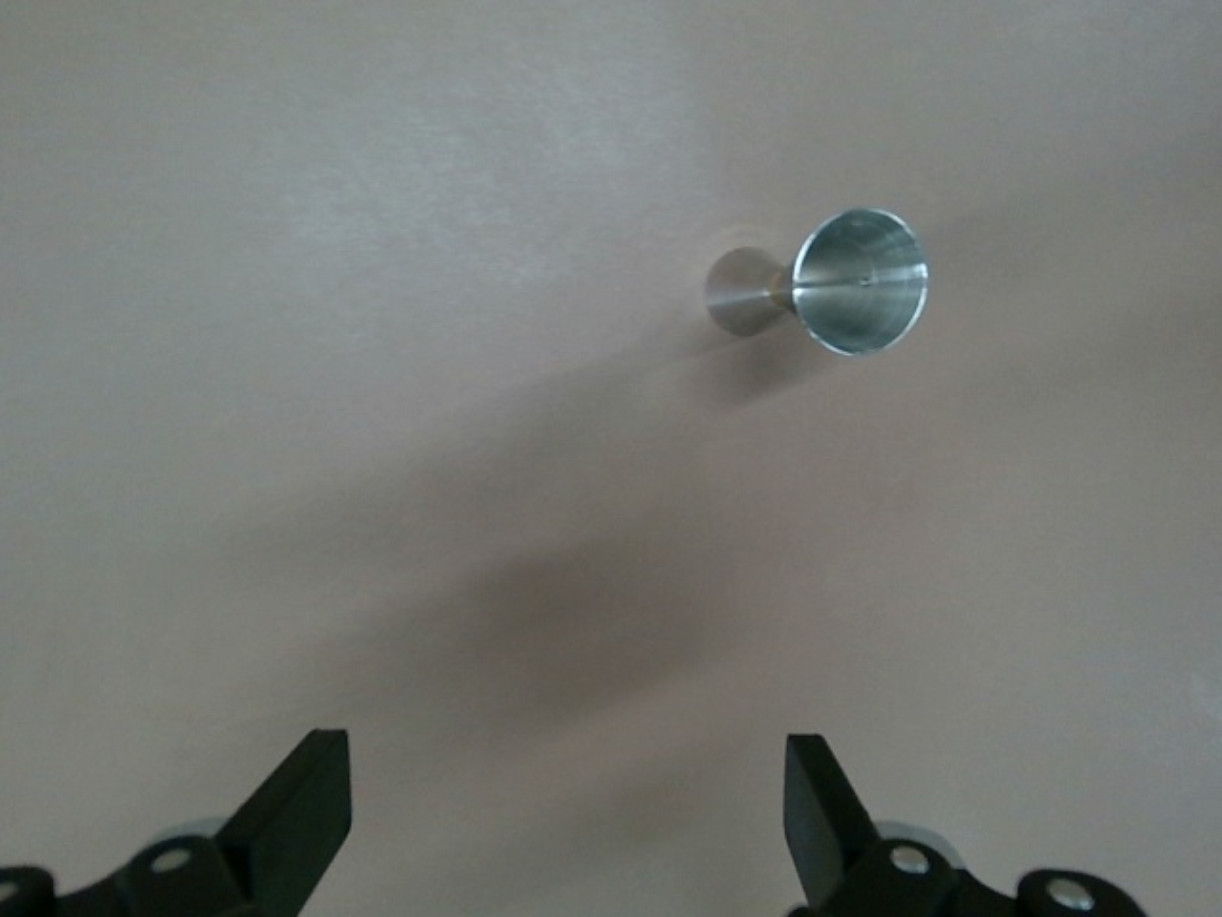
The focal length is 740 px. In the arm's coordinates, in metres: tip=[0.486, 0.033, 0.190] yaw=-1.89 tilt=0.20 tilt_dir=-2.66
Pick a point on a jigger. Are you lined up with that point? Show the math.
Jigger: pixel (854, 285)
Going straight down, the gripper lands at: (536, 507)
Error right in the picture: about 0.120 m
Error up in the picture: about 0.100 m
Picture right, in the arm's axes = (cos(yaw), sin(yaw)) = (cos(-1.89), sin(-1.89)) = (-0.314, -0.949)
Picture up, in the arm's axes = (-sin(yaw), cos(yaw)) = (0.949, -0.314)
Move = error right * picture right + error up * picture up = 0.120 * (-0.314, -0.949) + 0.100 * (0.949, -0.314) = (0.057, -0.145) m
Goal = tip + move = (0.486, 0.033) + (0.057, -0.145) = (0.543, -0.112) m
Length of the move = sqrt(0.057^2 + (-0.145)^2) = 0.156 m
Lined up (within 0.02 m)? 0.156 >= 0.02, so no
